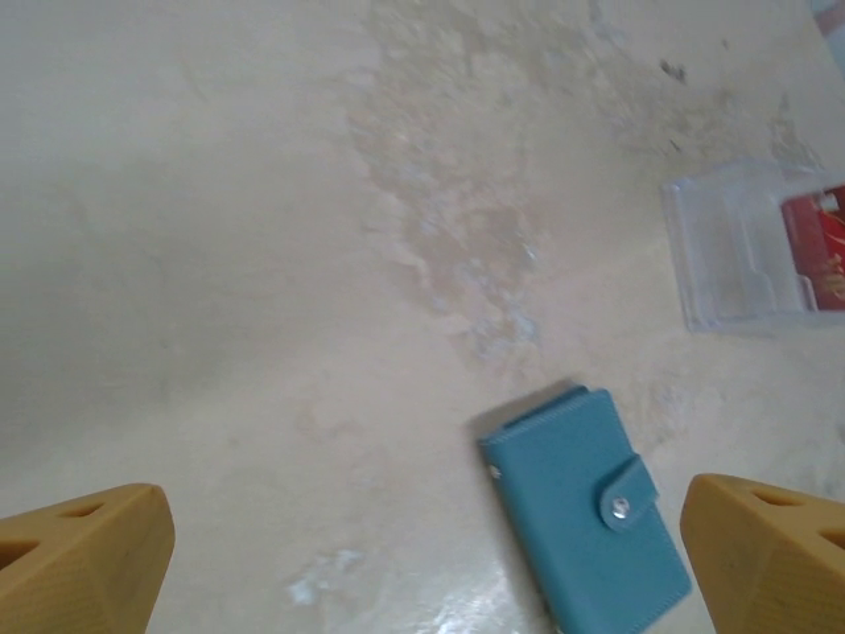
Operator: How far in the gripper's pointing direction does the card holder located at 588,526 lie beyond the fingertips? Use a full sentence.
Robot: The card holder located at 588,526 lies ahead of the gripper tips, along the gripper axis, by 3.9 in.
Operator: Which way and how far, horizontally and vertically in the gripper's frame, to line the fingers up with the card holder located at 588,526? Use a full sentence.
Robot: The gripper should go 3.0 in to the right and 4.6 in down.
